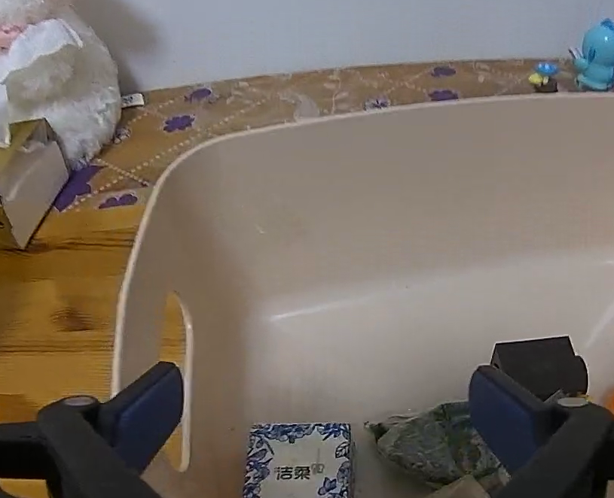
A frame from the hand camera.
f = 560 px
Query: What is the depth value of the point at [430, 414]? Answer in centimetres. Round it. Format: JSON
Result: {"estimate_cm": 24}
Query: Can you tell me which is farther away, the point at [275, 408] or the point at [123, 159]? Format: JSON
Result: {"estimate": "point at [123, 159]"}
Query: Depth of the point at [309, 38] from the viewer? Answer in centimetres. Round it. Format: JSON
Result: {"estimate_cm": 55}
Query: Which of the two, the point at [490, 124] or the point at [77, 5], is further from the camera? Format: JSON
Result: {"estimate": "point at [77, 5]"}
